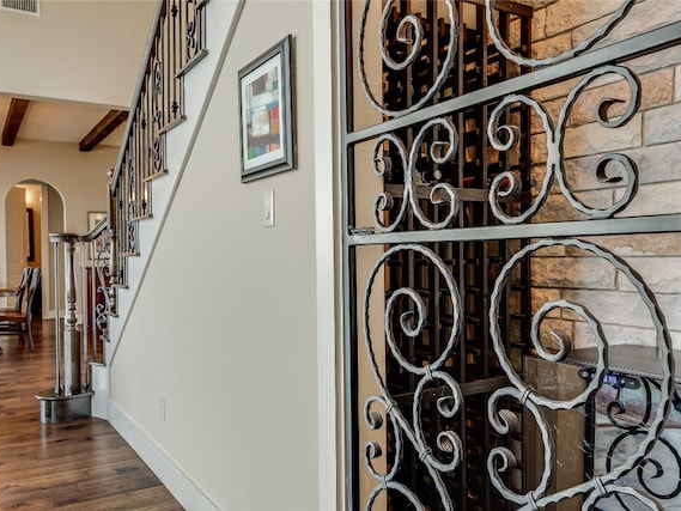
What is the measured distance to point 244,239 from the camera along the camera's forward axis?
6.09 ft

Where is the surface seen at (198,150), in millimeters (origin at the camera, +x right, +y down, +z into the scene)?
(-574, -424, 2236)

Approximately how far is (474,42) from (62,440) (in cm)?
301

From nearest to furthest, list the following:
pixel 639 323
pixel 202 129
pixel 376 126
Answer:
pixel 376 126, pixel 639 323, pixel 202 129

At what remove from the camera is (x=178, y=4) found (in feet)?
8.19

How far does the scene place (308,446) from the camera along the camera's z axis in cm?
153

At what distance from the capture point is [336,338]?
1.31 meters

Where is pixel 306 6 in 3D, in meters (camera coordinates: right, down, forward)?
(-0.09, -0.67, 1.51)

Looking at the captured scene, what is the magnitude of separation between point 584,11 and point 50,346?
21.3ft

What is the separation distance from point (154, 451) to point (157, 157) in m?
1.44

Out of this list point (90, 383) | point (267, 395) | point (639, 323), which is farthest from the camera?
point (90, 383)

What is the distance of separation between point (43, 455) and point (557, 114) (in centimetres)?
297

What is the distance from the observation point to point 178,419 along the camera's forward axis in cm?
247

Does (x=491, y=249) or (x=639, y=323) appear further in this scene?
(x=491, y=249)

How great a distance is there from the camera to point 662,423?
0.72 metres

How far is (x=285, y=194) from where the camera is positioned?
64.1 inches

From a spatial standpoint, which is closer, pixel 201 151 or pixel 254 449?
pixel 254 449

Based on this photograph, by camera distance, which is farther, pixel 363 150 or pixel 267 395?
pixel 267 395

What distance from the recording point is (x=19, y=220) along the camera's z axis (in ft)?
33.5

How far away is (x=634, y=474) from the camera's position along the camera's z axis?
124cm

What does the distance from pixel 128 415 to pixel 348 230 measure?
2.49m

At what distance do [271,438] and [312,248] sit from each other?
646mm

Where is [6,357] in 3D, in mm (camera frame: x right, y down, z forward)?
(-3491, 1063, 5751)
